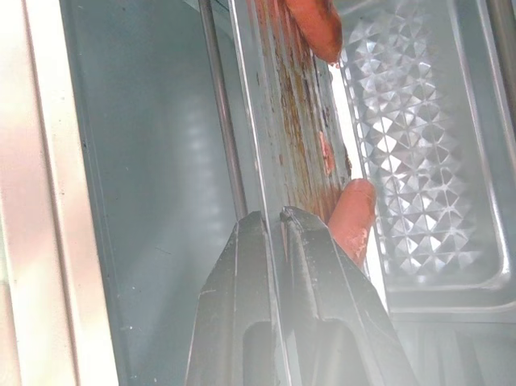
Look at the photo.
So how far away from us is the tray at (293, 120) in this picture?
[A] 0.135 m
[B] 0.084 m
A
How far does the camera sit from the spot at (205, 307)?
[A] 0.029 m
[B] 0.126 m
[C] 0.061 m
C
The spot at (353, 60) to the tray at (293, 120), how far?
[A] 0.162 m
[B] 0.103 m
A
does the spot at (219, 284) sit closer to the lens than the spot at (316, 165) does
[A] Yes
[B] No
A
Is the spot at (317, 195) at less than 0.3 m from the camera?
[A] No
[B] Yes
B
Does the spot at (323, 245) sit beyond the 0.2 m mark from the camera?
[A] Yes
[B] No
B
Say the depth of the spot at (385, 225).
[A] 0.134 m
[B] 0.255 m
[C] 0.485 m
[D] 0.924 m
B
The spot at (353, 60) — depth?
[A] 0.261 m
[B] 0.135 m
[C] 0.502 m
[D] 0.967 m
A
